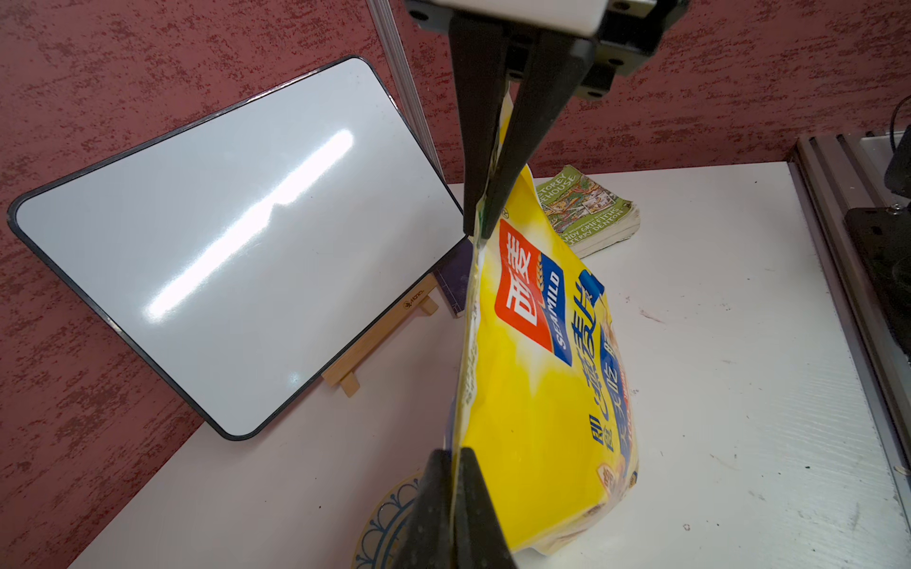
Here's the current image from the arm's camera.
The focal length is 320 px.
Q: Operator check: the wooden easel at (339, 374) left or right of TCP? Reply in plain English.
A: To center on the wooden easel at (339, 374), the arm must translate left.
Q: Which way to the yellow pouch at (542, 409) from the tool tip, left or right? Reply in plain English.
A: The yellow pouch at (542, 409) is positioned to the gripper's right.
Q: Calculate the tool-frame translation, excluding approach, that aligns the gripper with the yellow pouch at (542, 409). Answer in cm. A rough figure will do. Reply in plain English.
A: In the end effector's frame, pointing the fingers straight at the yellow pouch at (542, 409) calls for a shift of 4 cm right and 3 cm down.
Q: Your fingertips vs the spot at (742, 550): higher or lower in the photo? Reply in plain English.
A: The fingertips are higher in the photo.
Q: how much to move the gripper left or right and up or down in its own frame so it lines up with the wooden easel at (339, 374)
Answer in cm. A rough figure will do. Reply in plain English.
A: To center the wooden easel at (339, 374) on the tool axis, the gripper moves 14 cm left and 18 cm down.
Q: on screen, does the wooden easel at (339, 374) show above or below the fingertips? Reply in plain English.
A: The wooden easel at (339, 374) appears above the fingertips in the picture.
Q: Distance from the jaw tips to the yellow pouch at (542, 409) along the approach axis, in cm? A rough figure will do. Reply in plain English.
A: The remaining forward travel before the fingers are even with the yellow pouch at (542, 409) is 5 cm.
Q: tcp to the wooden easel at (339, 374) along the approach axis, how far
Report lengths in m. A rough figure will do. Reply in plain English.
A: The along-axis distance from the fingertips to the wooden easel at (339, 374) works out to 0.24 m.
